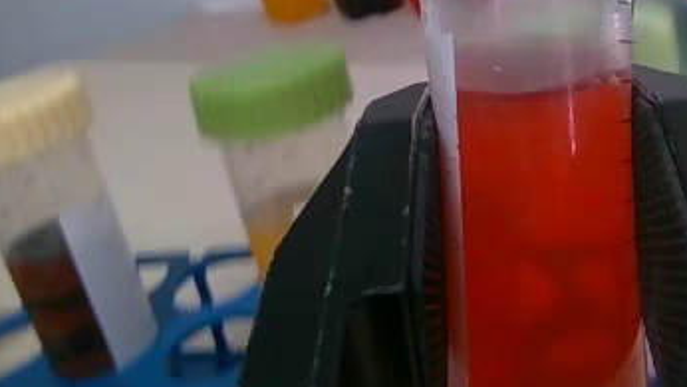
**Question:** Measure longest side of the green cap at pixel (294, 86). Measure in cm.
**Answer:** 3.4

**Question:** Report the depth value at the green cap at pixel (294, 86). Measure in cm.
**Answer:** 16.6

